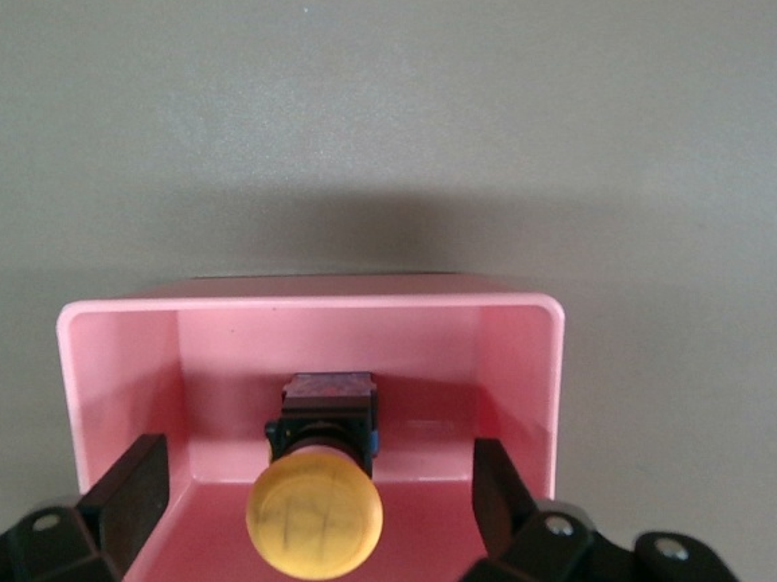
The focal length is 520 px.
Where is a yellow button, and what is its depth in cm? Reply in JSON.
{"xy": [316, 508], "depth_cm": 13.9}
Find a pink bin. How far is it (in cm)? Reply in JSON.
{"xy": [190, 359], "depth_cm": 21.8}
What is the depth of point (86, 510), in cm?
11.3
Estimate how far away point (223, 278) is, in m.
0.207
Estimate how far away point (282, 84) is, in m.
0.202
